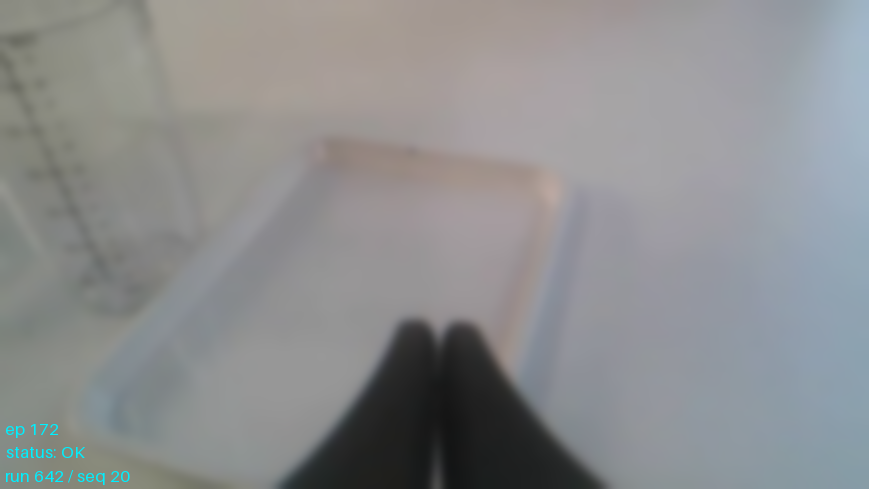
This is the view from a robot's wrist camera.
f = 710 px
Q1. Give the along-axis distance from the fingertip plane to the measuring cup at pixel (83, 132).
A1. 6.8 inches ahead.

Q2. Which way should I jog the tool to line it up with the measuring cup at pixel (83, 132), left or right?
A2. Left, no doubt.

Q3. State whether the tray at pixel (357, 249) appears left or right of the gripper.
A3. Left for the tray at pixel (357, 249).

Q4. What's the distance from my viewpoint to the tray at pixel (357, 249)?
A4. 14.4 inches from the camera.

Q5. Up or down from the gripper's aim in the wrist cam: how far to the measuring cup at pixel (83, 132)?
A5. Nudge it 0.1 inches up.

